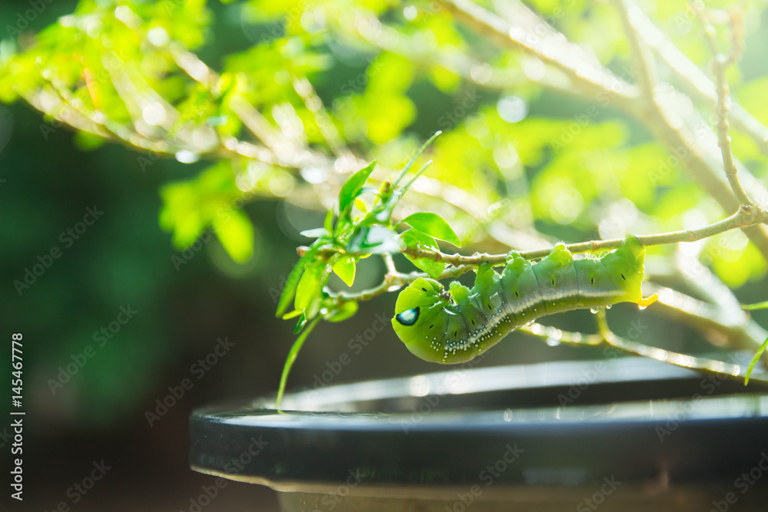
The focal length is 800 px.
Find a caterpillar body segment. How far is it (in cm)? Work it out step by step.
Position in the image: (511, 301)
Edges: (396, 331), (643, 264)
Span in the image = sqrt((643 - 396)^2 + (331 - 264)^2) = 256 px
True span ≈ 6.7 cm
Depth = focal length * true span / span in the image = 800 * 6.7 / 256 = 20.9 cm
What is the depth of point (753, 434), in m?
0.181
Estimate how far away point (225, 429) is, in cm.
20.8
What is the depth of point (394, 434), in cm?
18.9
